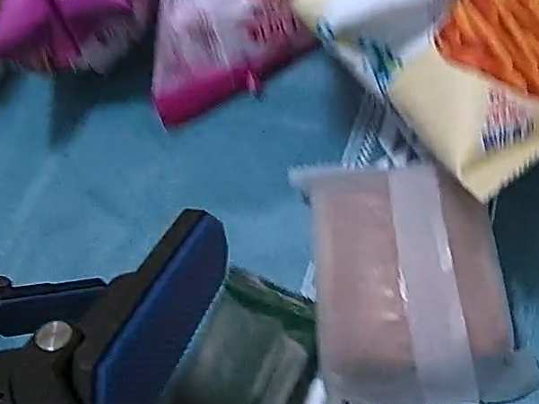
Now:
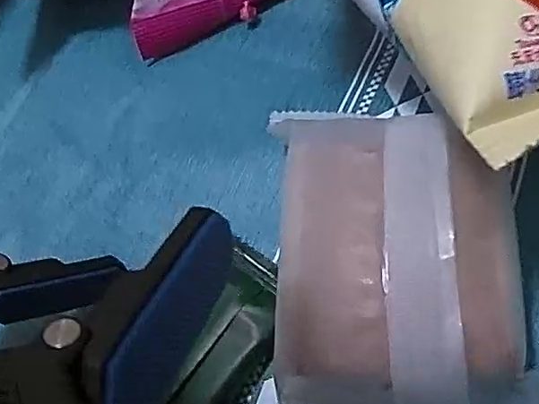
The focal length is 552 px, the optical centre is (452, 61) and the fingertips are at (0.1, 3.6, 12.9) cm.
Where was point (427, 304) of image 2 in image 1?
[436, 307]
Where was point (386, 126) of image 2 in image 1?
[388, 175]
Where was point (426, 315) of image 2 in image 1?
[436, 316]
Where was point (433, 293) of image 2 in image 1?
[440, 298]
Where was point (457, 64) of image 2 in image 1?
[446, 127]
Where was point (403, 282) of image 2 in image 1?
[416, 292]
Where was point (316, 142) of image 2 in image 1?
[333, 192]
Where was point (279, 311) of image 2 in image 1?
[318, 326]
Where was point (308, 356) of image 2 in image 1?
[345, 359]
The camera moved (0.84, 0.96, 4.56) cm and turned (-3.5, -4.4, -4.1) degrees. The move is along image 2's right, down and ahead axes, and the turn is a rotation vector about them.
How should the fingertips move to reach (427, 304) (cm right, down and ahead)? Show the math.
Same point in image 1: (436, 307)
Lens distortion: too large to triangulate
Depth: about 12.3 cm
Right of the camera: about -0.6 cm
Down from the camera: about 5.8 cm
Offset = (right, down, depth) - fingertips = (-0.6, 5.8, 12.3) - (0.1, 3.6, 12.9) = (-0.7, 2.2, -0.6) cm
Between the fingers? no
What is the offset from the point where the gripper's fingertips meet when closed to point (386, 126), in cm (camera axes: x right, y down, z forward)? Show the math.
Same point in image 1: (388, 175)
Lens distortion: small
Corrected for the turn = (388, 175) rotated by (3.5, 4.4, 4.1) degrees = (424, 136)
Shift in x = 424 - 386 = 38 px
Pixels from centre = 424 - 452 = -28 px
Depth = (focal length * move right - pixels from centre * move ahead) / shift = (552 * 0.84 - (-28) * 4.56) / 38 = (463.68 - (-127.68)) / 38 = 591.36 / 38 = 15.6 cm
Right of the camera = (x - centre x) * depth / focal length = (386 - 452) * 15.6 / 552 = -1.9 cm
Down from the camera = (y - centre y) * depth / focal length = (126 - 61) * 15.6 / 552 = 1.8 cm
Offset = (right, down, depth) - fingertips = (-1.9, 1.8, 15.6) - (0.1, 3.6, 12.9) = (-2.0, -1.8, 2.7) cm
Between the fingers? no
